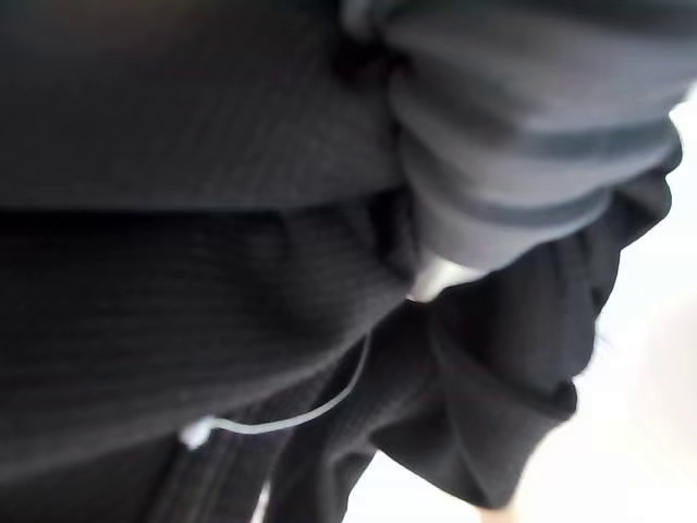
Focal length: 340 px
What depth would a depth sensor at the camera report for point [244, 426] in centimeters?
Answer:
7.7
Taking 3 cm as the threshold, is point [222, 339] beyond it from the camera?
Answer:
Yes.
Of the two, point [479, 493] and point [616, 56], which is closest to the camera?
Answer:
point [616, 56]
Along the viewing direction, how far away is point [288, 284] in centimeters?
Answer:
6.6
